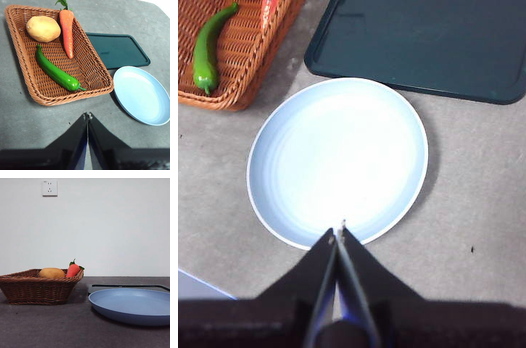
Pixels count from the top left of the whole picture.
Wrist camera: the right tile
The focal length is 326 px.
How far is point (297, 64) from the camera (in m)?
0.44
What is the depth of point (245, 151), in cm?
41.2
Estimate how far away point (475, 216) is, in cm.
30.6
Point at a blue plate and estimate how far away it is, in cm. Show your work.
Position in the image: (338, 161)
Opposite edges: (246, 172), (428, 152)
Apparent span = √((428 - 246)² + (172 - 152)²) = 183 px
Real span ≈ 19.7 cm
Distance from the camera = focal length · real span / apparent span = 326 · 19.7 / 183 = 35.1 cm
